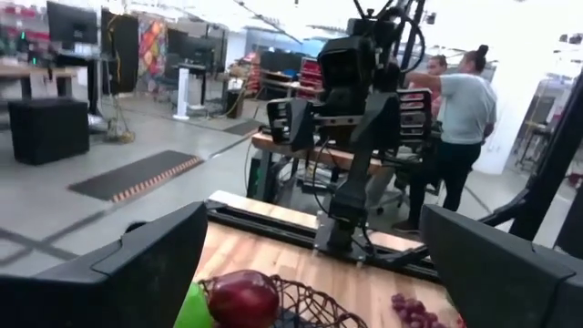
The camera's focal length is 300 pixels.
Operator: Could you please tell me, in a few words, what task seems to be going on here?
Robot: Probably a robot handling fruit
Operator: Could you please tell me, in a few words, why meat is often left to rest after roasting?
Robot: So it keeps its juices
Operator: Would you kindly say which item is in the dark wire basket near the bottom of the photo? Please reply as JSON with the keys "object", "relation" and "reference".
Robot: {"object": "dark red apple-like fruit", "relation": "in", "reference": "dark wire basket"}
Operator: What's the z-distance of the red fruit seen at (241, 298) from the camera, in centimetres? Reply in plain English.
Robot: Looking through the camera, the red fruit seen at (241, 298) is about 35.0 cm away.
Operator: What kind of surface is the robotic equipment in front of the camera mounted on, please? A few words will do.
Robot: A light wooden tabletop
